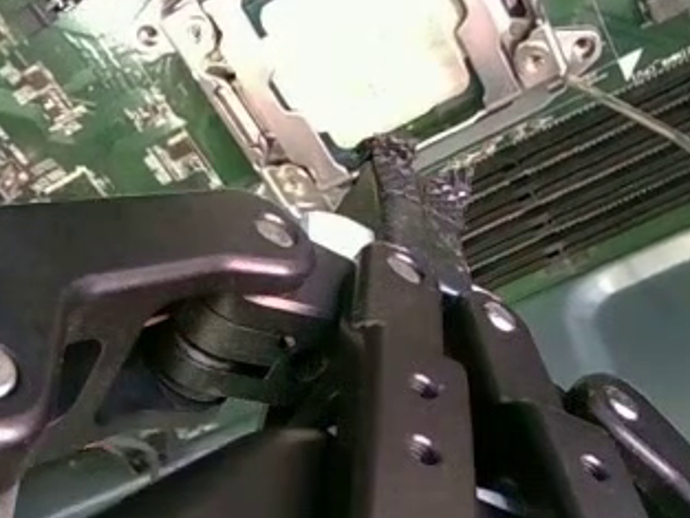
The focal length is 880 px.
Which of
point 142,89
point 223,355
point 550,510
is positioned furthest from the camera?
point 142,89

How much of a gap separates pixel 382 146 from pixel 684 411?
98mm

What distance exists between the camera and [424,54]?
214 mm

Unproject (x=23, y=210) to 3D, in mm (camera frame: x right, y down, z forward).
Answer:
(-34, -5, 92)

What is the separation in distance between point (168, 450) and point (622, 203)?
0.522 feet

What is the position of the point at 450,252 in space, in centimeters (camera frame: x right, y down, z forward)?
(1.7, -0.1, 13.9)

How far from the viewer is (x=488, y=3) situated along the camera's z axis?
0.21 m

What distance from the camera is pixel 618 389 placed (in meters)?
0.12

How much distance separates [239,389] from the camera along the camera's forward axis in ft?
0.36

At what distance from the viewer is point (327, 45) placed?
21.2 centimetres

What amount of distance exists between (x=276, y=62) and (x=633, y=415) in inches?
5.26

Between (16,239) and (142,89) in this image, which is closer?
(16,239)

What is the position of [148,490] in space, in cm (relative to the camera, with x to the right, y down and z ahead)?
(-1.7, 2.0, 7.5)

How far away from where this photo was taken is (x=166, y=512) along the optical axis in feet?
0.23

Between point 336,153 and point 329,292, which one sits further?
point 336,153

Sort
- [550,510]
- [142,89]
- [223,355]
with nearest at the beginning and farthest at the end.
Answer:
[550,510] < [223,355] < [142,89]

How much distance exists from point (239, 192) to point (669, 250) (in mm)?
168

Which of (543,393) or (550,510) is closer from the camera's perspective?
(550,510)

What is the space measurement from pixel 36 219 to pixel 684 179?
0.19 metres

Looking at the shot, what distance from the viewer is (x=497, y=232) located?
9.66 inches

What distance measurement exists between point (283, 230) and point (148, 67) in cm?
12.6

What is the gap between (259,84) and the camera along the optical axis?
0.22 m

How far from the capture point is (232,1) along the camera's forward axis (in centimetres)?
20.9
